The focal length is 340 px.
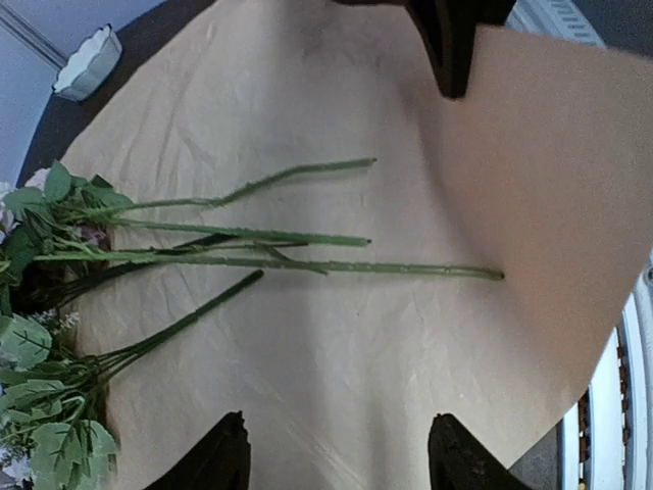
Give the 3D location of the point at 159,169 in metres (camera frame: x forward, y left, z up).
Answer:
(0.280, 0.161, 0.078)

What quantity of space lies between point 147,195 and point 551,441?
1.164 feet

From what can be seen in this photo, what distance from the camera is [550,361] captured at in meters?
0.16

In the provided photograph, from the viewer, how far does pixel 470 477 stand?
6.2cm

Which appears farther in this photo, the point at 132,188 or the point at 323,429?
the point at 132,188

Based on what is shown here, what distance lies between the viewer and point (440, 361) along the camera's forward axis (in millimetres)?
175

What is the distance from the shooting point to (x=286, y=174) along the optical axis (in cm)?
23.7

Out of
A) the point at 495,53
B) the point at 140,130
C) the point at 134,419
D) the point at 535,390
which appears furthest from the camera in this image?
the point at 140,130

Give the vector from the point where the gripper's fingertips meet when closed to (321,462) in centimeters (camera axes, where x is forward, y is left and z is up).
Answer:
(8.3, 0.9, -6.8)

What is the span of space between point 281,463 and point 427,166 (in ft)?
0.68

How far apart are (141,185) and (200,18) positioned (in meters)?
0.26

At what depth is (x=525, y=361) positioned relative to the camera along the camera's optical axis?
0.530ft

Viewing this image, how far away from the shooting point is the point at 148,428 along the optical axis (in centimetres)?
21.4

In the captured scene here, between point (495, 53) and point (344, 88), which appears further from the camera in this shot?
point (344, 88)

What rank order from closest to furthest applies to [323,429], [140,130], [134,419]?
1. [323,429]
2. [134,419]
3. [140,130]

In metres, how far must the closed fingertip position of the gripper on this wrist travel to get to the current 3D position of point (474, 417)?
0.11

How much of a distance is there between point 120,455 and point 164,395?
0.08 metres

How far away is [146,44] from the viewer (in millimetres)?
389

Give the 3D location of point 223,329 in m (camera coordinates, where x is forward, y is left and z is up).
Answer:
(0.217, 0.074, -0.049)

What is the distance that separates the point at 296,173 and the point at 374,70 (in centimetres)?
10.6

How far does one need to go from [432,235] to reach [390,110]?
99 mm

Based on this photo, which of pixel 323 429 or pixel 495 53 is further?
pixel 323 429

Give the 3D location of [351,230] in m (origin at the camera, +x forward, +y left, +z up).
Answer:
(0.211, -0.010, 0.016)

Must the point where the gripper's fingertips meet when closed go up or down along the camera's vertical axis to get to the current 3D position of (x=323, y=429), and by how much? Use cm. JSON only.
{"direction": "down", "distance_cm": 4.7}

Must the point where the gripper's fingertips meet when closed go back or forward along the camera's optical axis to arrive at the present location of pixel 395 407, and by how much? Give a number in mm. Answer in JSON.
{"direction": "forward", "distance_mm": 81}

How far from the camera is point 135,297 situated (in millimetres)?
248

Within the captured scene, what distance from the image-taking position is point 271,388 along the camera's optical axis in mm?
197
